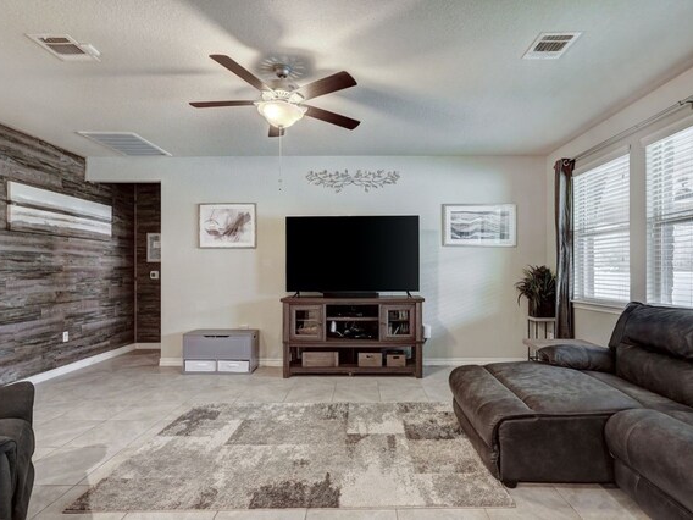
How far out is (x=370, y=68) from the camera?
2660 millimetres

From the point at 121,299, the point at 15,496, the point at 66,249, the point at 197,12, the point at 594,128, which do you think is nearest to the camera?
the point at 15,496

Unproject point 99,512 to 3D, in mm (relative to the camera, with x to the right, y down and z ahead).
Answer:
(-1242, 1270, 1932)

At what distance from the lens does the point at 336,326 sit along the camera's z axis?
4.36 m

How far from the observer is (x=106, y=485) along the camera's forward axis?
2.16 m

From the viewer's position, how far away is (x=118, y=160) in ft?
16.0

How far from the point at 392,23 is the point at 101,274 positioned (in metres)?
5.01

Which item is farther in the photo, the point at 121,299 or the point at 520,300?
the point at 121,299

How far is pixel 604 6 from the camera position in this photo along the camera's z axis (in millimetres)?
1998

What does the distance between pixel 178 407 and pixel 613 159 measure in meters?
4.55

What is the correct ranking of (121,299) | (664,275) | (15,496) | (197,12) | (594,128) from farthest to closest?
(121,299) > (594,128) > (664,275) > (197,12) > (15,496)

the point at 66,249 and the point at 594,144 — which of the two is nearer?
the point at 594,144

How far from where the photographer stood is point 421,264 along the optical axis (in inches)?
184

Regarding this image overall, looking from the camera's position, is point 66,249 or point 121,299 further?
point 121,299

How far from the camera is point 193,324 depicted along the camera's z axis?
4855 mm

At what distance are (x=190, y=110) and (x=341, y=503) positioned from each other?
3.27m

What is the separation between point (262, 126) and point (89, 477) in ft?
10.2

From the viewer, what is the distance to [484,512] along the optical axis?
186 cm

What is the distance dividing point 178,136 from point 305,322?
2436 mm

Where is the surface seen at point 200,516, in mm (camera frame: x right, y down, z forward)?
(-717, 1267, 1878)

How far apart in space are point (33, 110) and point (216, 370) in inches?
121

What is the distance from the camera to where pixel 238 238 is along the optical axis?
4804 millimetres

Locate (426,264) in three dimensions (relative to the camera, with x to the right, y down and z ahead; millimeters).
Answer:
(1003, 53, 4678)
